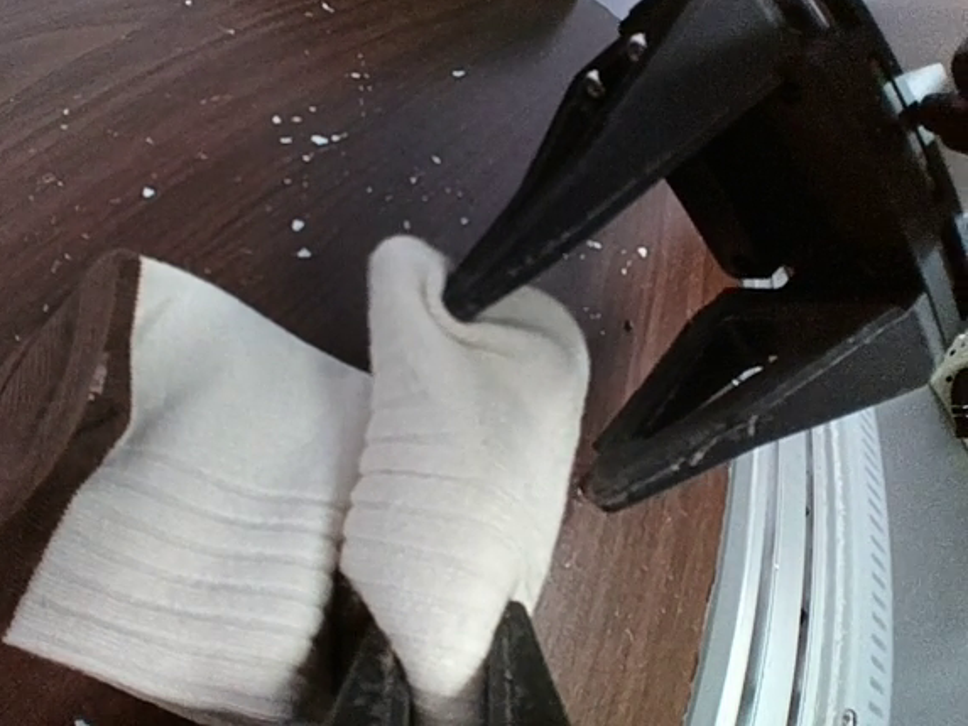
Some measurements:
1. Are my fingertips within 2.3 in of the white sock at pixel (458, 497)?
Yes.
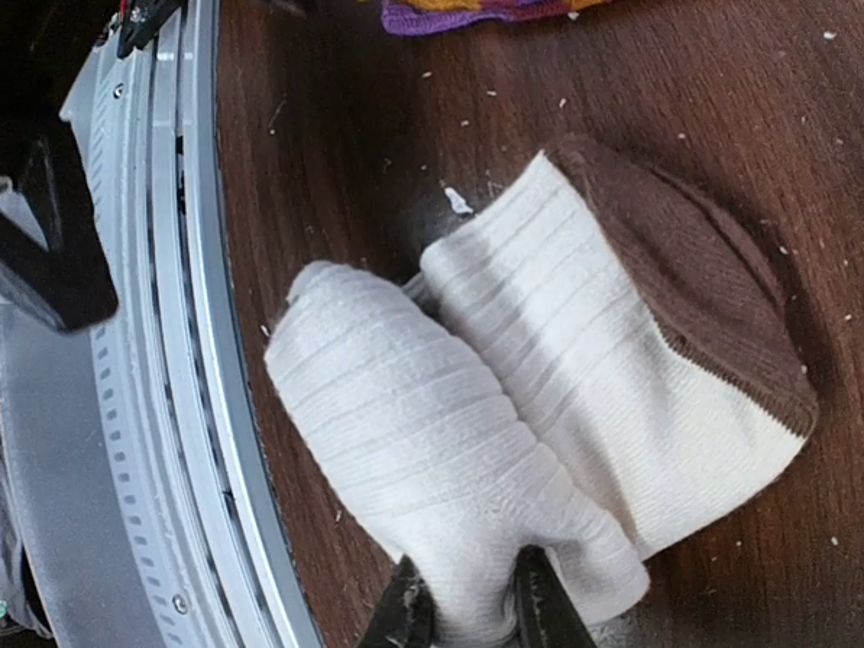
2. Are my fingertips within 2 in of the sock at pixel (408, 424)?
Yes.
